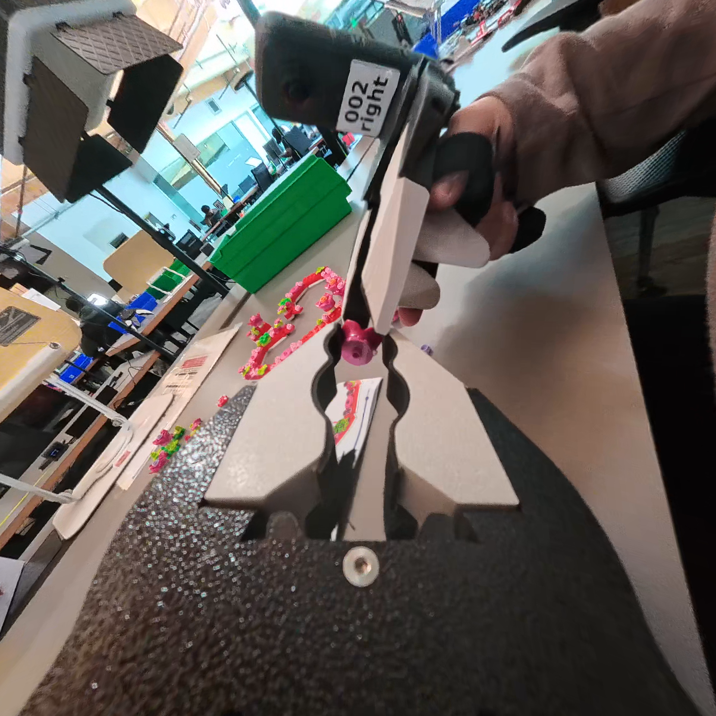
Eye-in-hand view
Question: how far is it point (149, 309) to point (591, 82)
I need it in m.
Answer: ~2.291 m

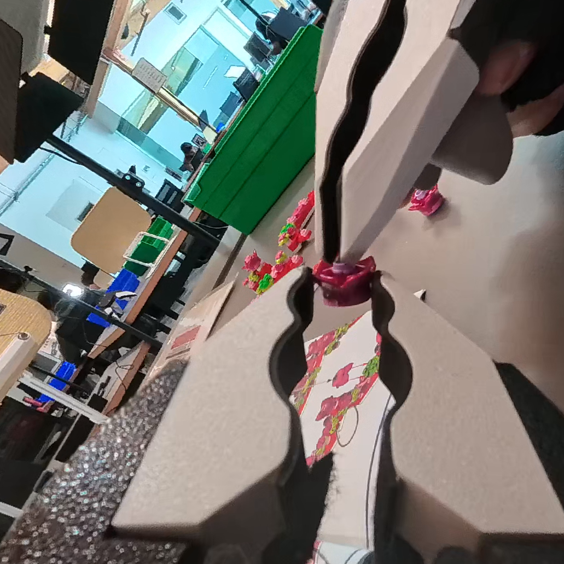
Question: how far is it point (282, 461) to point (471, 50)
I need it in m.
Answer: ~0.114 m

